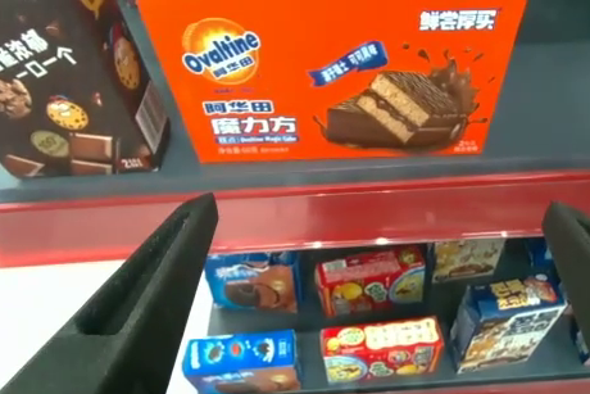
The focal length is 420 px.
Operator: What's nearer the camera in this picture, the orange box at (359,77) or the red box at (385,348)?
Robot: orange box
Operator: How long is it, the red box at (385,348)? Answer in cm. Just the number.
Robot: 15.2
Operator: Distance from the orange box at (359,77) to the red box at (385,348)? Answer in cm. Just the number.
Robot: 38.7
